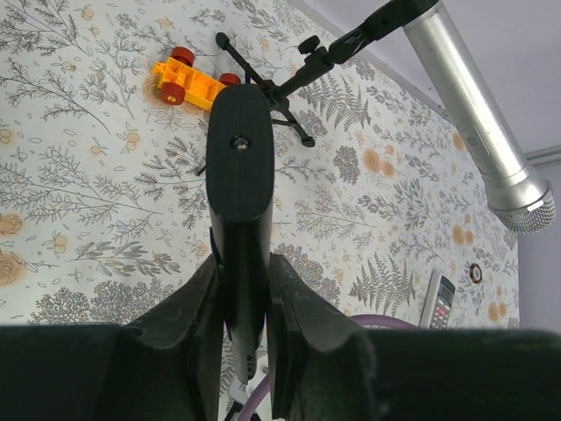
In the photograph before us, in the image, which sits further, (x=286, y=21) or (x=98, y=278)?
(x=286, y=21)

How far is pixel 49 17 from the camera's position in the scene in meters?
0.366

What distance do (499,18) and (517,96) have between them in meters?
0.212

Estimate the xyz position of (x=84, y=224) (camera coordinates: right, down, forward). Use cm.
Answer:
(-19.2, 1.4, 35.5)

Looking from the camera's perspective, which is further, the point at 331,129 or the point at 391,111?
the point at 391,111

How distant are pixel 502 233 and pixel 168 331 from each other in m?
0.943

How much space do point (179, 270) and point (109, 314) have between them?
3.29 inches

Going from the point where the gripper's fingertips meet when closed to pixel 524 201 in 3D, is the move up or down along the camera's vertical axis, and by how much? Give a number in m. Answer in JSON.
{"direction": "up", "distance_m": 0.028}

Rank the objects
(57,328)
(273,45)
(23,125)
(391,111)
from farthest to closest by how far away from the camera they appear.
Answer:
(391,111) > (273,45) > (23,125) > (57,328)

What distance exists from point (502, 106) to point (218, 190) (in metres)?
0.879

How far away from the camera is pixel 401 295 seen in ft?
2.039

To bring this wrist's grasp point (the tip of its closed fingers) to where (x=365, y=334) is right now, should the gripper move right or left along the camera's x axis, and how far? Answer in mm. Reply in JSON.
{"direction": "right", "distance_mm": 20}

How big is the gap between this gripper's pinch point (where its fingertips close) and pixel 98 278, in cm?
26.8

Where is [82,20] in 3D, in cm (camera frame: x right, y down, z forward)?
(-21.0, -20.2, 38.6)

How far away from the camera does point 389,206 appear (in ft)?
2.102

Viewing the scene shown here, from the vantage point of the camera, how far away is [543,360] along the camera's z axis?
0.110 ft

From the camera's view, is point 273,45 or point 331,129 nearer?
point 273,45

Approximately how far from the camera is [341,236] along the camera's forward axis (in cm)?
56.2

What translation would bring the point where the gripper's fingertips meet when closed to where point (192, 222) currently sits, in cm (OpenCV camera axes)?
(-8.8, -0.7, 27.5)

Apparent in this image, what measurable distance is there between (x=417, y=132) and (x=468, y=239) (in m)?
0.239

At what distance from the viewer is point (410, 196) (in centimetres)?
68.1

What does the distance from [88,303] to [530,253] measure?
36.90 inches

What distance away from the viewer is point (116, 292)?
14.26 inches

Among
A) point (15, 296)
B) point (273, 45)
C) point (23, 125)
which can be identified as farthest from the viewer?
point (273, 45)

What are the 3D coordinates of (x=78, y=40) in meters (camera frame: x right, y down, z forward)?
(-0.211, -0.177, 0.380)

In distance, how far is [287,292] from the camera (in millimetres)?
99

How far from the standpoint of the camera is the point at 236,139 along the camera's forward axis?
83 millimetres
